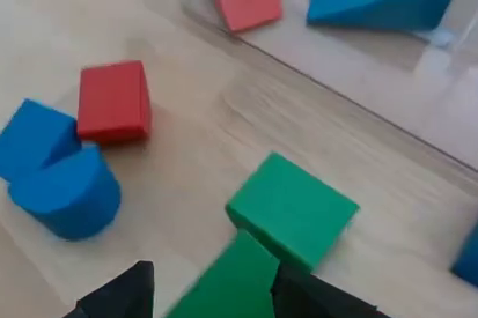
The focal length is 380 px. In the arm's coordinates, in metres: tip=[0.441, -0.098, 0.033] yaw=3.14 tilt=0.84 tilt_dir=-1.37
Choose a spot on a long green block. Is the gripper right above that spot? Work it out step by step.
Long green block: pixel (214, 312)
Where the gripper would land: (228, 291)
Gap right in the picture ~ -0.005 m
Gap up in the picture ~ -0.006 m
Picture right, in the arm's axes = (cos(yaw), sin(yaw)) = (cos(3.14), sin(3.14)) = (-1.000, 0.002)
Picture up, in the arm's axes = (-sin(yaw), cos(yaw)) = (-0.002, -1.000)
Move = gap right * picture right + gap up * picture up = -0.005 * (-1.000, 0.002) + (-0.006) * (-0.002, -1.000) = (0.005, 0.006) m
New position = tip + move = (0.441, -0.098) + (0.005, 0.006) = (0.446, -0.092) m
Length of the move = sqrt(0.005**2 + 0.006**2) = 0.008 m
Lined up (within 0.02 m)? 0.008 < 0.02, so yes
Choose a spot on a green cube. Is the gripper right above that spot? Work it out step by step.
Green cube: pixel (291, 213)
Where the gripper would land: (228, 291)
Gap right in the picture ~ 0.024 m
Gap up in the picture ~ 0.026 m
Picture right, in the arm's axes = (cos(yaw), sin(yaw)) = (cos(3.14), sin(3.14)) = (-1.000, 0.002)
Picture up, in the arm's axes = (-sin(yaw), cos(yaw)) = (-0.002, -1.000)
Move = gap right * picture right + gap up * picture up = 0.024 * (-1.000, 0.002) + 0.026 * (-0.002, -1.000) = (-0.024, -0.026) m
New position = tip + move = (0.441, -0.098) + (-0.024, -0.026) = (0.417, -0.124) m
Length of the move = sqrt((-0.024)**2 + (-0.026)**2) = 0.035 m
Lined up (within 0.02 m)? 0.035 >= 0.02, so no
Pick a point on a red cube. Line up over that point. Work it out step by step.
Red cube: pixel (114, 103)
Where the gripper would land: (228, 291)
Gap right in the picture ~ -0.045 m
Gap up in the picture ~ 0.084 m
Picture right, in the arm's axes = (cos(yaw), sin(yaw)) = (cos(3.14), sin(3.14)) = (-1.000, 0.002)
Picture up, in the arm's axes = (-sin(yaw), cos(yaw)) = (-0.002, -1.000)
Move = gap right * picture right + gap up * picture up = -0.045 * (-1.000, 0.002) + 0.084 * (-0.002, -1.000) = (0.045, -0.084) m
New position = tip + move = (0.441, -0.098) + (0.045, -0.084) = (0.486, -0.182) m
Length of the move = sqrt(0.045**2 + (-0.084)**2) = 0.095 m
Lined up before the move (within 0.02 m)? 0.095 >= 0.02, so no
